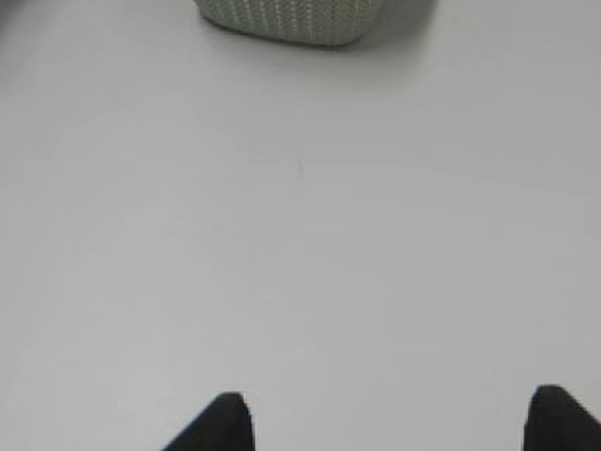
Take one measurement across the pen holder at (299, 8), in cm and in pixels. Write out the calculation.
Physical size ≈ 11.4 cm
Edges: (200, 9), (378, 9)
Apparent size = 378 - 200 = 178 px
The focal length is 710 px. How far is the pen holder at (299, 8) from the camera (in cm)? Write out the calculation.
Depth = focal length × physical size / apparent size = 710 × 11.4 / 178 = 45.5 cm
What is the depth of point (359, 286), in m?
0.38
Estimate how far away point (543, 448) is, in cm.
10.8
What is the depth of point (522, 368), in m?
0.37
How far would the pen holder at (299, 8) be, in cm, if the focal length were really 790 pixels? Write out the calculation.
Depth = focal length × physical size / apparent size = 790 × 11.4 / 178 = 50.6 cm
